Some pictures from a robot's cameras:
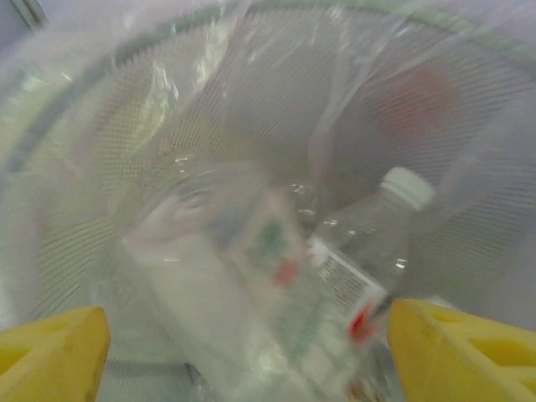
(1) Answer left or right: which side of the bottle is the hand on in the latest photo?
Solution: Left
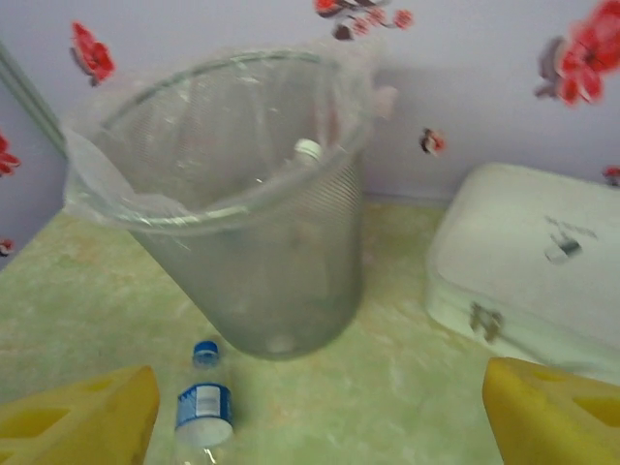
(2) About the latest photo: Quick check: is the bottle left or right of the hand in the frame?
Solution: Left
